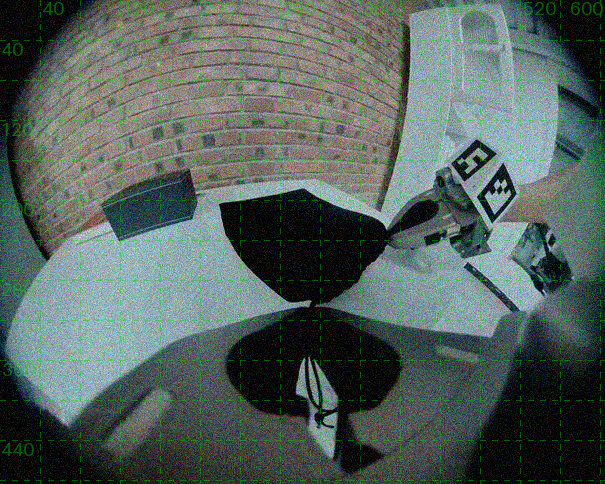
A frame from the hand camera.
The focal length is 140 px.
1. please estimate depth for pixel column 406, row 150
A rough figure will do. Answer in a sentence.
I'd estimate 618 millimeters.
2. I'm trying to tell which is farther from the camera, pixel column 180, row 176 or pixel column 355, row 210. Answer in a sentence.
Pixel column 355, row 210 sits farther back.
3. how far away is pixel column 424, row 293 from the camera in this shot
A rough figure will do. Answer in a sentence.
The depth is 156 millimeters.
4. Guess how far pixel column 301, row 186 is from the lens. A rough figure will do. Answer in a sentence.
Pixel column 301, row 186 sits about 499 millimeters away.
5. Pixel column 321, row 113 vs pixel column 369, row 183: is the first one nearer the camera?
yes
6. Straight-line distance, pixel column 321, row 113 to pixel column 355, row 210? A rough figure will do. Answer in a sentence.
I'd say 459 millimeters.
